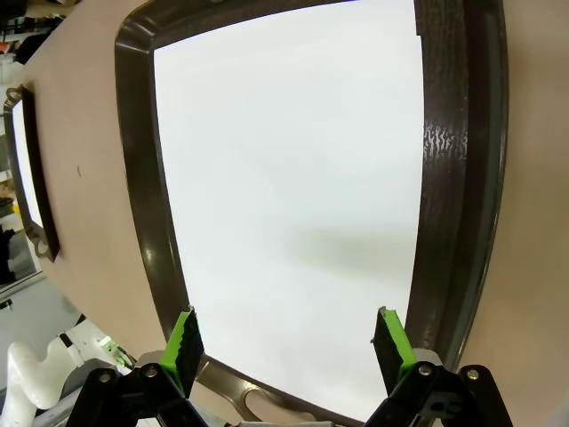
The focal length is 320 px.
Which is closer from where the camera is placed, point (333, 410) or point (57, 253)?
point (333, 410)

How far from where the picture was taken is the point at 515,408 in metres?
0.168

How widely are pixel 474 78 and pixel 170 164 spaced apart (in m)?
0.241

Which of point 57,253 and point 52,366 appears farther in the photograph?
point 52,366

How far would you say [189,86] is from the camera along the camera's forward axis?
0.227 m

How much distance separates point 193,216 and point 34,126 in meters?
0.498

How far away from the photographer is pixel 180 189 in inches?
10.63

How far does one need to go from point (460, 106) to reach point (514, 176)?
47 mm

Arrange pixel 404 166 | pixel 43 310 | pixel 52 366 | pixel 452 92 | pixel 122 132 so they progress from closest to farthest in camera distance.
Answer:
1. pixel 452 92
2. pixel 404 166
3. pixel 122 132
4. pixel 52 366
5. pixel 43 310

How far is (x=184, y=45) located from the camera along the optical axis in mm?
216

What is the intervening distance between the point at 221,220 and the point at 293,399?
19.4 cm

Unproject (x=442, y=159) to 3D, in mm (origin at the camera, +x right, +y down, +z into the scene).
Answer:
(81, -33, 152)

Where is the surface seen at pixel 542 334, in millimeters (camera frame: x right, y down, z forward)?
(162, 71, 148)

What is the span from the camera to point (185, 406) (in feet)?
0.243

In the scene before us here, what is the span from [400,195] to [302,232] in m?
0.072

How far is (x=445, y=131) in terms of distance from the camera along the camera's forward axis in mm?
147

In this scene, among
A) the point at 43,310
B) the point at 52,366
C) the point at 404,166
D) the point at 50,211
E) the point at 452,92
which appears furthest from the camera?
the point at 43,310

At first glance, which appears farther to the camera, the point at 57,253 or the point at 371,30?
the point at 57,253

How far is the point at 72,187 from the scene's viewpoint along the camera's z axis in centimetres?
43.1

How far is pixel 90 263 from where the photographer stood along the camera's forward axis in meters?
0.484

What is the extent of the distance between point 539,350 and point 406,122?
17.0 cm

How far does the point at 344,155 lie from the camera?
0.182 m

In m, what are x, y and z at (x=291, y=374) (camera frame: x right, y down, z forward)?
(0.004, 0.142, 0.277)
